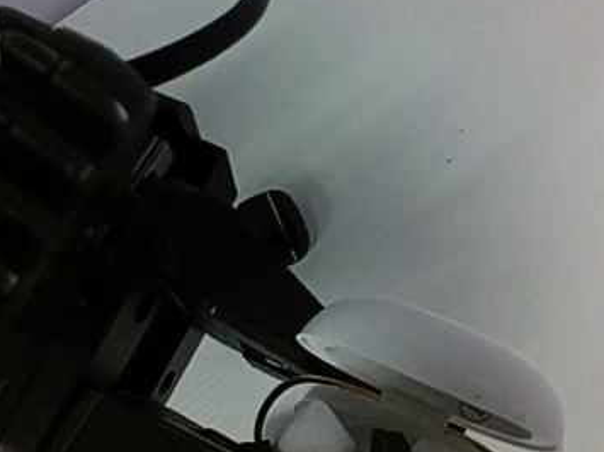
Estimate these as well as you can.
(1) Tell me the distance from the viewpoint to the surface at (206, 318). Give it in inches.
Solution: I'd say 4.7 inches.
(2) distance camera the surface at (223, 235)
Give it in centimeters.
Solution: That's 12.0 centimeters.
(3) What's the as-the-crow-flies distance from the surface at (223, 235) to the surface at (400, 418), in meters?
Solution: Roughly 0.051 meters in a straight line.
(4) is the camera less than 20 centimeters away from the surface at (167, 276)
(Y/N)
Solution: Y
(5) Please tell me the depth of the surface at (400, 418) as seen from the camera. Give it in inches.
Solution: 4.1 inches or so.
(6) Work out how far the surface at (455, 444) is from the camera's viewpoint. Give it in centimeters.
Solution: I'd say 10.0 centimeters.
